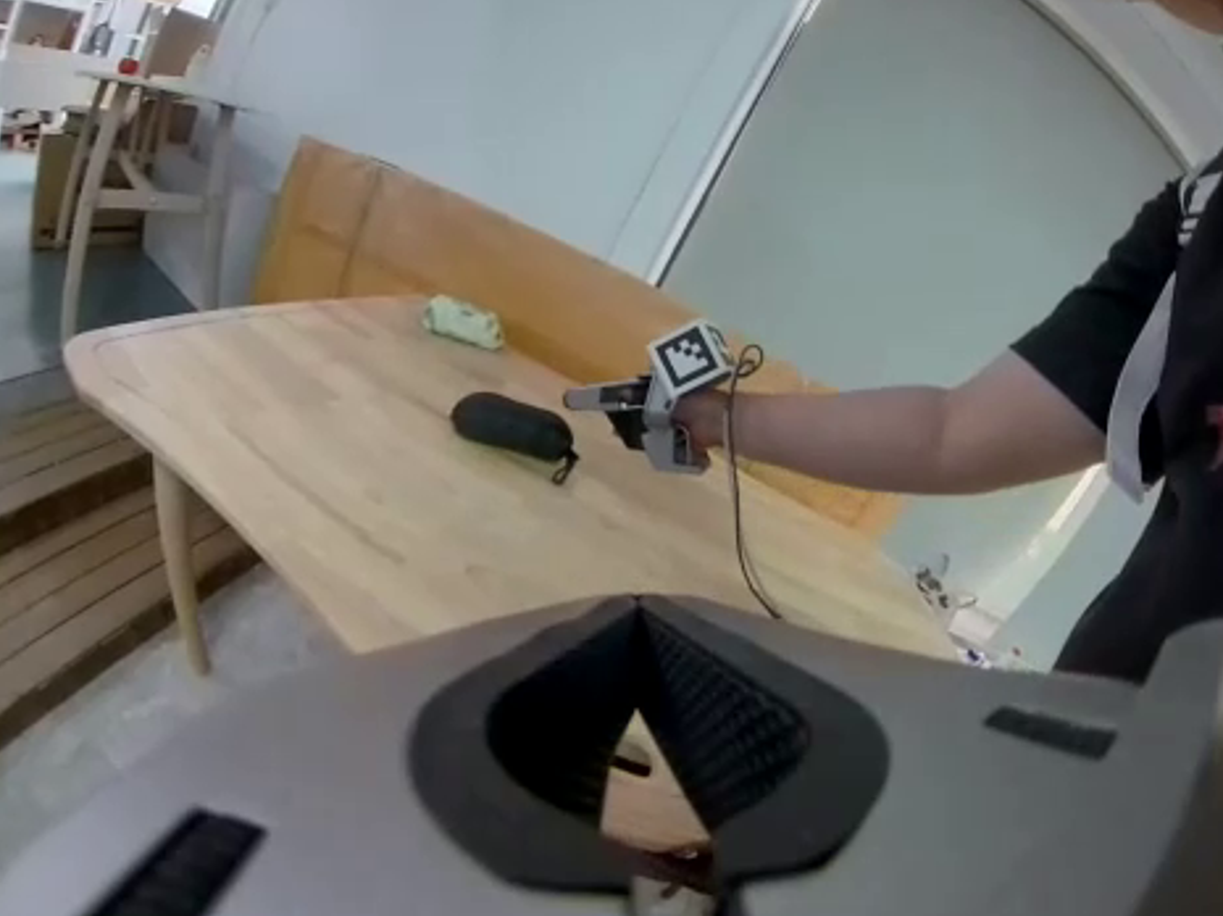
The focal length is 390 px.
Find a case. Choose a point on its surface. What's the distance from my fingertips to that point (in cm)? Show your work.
Where the fingertips would meet: at (654, 589), depth ≈ 11.0 cm
Case: at (514, 425), depth ≈ 49.7 cm
Ahead = object depth - fingertip depth = 49.7 - 11.0 = 38.7 cm
Right of the fingertips ≈ -15.3 cm
Down from the fingertips ≈ -3.0 cm
Distance = √(ahead² + right² + down²) = √(38.7² + (-15.3)² + (-3.0)²) = 41.7 cm
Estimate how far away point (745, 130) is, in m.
0.912
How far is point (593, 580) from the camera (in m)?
0.390
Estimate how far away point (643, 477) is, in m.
0.644
